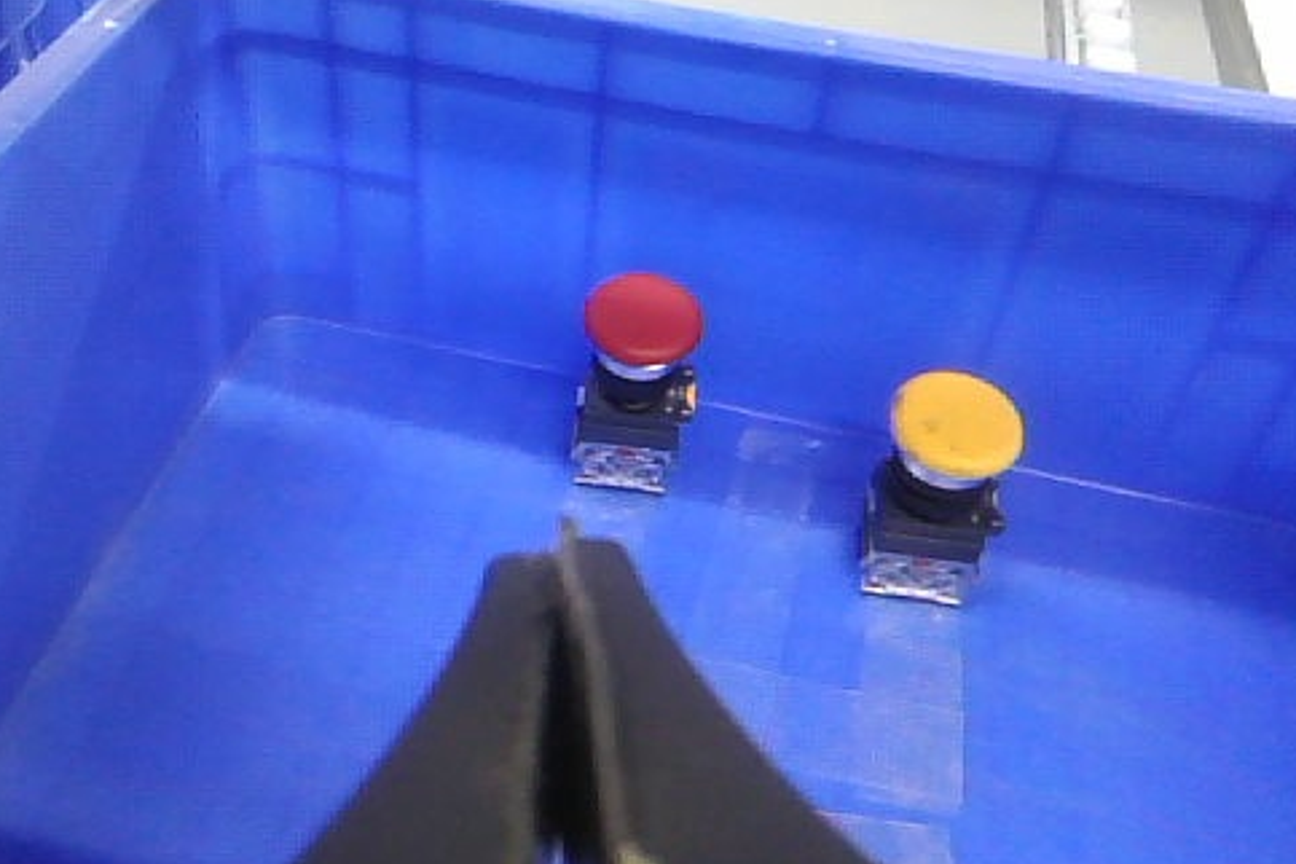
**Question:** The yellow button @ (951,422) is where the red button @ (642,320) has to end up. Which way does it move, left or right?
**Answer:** right

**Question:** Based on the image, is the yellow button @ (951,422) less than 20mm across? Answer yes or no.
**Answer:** no

